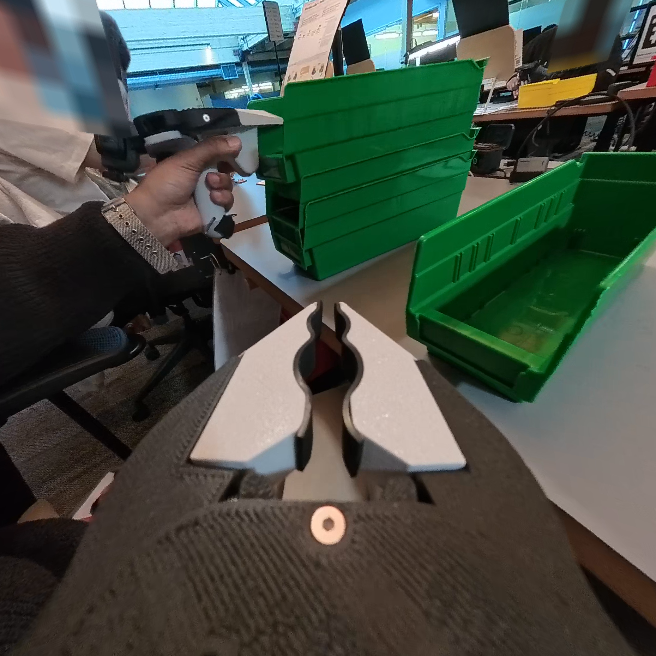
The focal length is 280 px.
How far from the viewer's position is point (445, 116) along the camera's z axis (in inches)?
13.53

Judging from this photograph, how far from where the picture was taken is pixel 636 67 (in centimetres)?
182.1

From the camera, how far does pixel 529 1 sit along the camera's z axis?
4.561 m

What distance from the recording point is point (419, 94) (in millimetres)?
310

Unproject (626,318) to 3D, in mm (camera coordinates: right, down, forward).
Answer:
(262, -9, 247)

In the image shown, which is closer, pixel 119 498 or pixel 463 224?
pixel 119 498

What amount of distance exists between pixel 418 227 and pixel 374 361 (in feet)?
1.262

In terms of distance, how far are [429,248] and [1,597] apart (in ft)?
1.082

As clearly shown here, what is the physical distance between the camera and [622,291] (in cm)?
27.5

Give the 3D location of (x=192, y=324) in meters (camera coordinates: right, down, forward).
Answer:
(-0.580, -0.016, 1.227)

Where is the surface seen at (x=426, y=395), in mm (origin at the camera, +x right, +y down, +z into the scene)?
(28, 19, 81)

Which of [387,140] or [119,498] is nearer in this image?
[119,498]

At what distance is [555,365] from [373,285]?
0.720 feet

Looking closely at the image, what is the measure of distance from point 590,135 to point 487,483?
10.111 ft

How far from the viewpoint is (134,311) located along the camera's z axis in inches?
37.98

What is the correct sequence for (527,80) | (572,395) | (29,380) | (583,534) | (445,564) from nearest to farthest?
(445,564) < (583,534) < (572,395) < (29,380) < (527,80)

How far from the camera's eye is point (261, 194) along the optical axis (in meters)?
0.805

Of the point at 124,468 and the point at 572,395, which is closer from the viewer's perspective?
the point at 124,468

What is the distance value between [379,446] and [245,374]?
0.147 ft

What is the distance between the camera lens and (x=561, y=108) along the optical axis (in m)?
1.389

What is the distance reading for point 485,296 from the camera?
11.05 inches

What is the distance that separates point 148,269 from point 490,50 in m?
2.215

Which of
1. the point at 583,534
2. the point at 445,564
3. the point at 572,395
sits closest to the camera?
the point at 445,564
